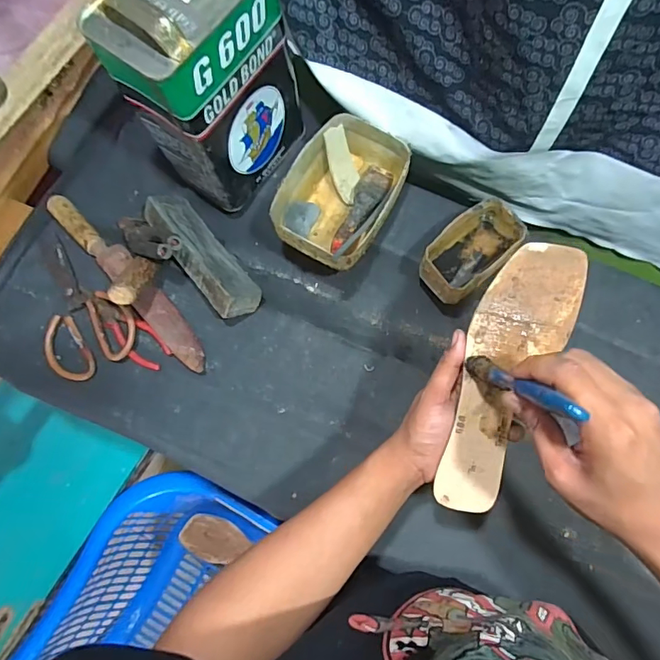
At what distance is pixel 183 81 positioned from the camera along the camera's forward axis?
458mm

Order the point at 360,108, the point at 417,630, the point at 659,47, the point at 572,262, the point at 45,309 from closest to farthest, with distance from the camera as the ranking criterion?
the point at 417,630
the point at 572,262
the point at 659,47
the point at 45,309
the point at 360,108

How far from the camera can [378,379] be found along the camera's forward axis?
592mm

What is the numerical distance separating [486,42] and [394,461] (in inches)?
20.33

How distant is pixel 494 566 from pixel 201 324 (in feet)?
1.510

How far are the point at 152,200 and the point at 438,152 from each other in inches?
17.56

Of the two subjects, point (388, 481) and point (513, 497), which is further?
point (513, 497)

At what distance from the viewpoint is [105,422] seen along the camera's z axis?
0.606 m

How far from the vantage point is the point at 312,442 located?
0.579m

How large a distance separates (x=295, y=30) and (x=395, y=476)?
644 mm

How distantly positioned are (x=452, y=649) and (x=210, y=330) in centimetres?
45.1

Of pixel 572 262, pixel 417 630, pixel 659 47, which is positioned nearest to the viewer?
pixel 417 630

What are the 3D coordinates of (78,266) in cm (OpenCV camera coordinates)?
(-31.9, -8.0, 65.1)

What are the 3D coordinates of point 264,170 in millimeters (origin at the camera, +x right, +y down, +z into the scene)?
(-83, -209, 650)

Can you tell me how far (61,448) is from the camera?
0.881 m

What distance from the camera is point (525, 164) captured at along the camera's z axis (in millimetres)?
759

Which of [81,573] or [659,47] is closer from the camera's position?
[659,47]

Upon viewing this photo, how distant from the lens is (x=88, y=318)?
634 mm

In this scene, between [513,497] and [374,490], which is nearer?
[374,490]

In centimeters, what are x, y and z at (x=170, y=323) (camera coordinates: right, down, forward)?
(-19.5, -0.7, 61.5)

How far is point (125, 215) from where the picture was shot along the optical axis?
70.6 cm

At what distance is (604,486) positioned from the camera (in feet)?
0.882

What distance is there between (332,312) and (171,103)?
30.4cm
